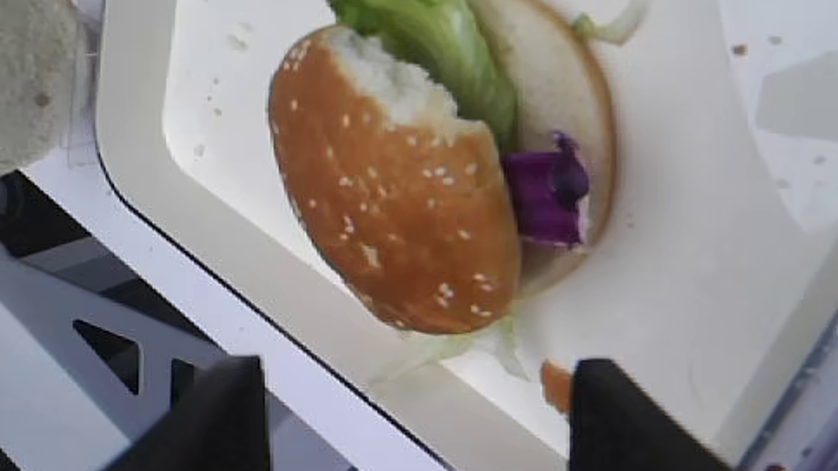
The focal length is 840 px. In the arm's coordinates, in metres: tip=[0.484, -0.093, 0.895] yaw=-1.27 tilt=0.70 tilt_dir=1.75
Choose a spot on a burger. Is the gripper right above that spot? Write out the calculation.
Burger: pixel (444, 130)
Where the gripper would land: (731, 216)
Error right in the image ≈ -0.044 m
Error up in the image ≈ 0.025 m
Image right, in the arm's axes = (cos(yaw), sin(yaw)) = (cos(-1.27), sin(-1.27)) = (0.296, -0.955)
Image up, in the arm's axes = (-sin(yaw), cos(yaw)) = (0.955, 0.296)
Move = error right × image right + error up × image up = -0.044 × (0.296, -0.955) + 0.025 × (0.955, 0.296) = (0.011, 0.049) m
Target = tip + move = (0.484, -0.093) + (0.011, 0.049) = (0.495, -0.044) m
Distance to move = √(0.011² + 0.049²) = 0.050 m
Lined up (within 0.02 m)? 0.050 ≥ 0.02, so no
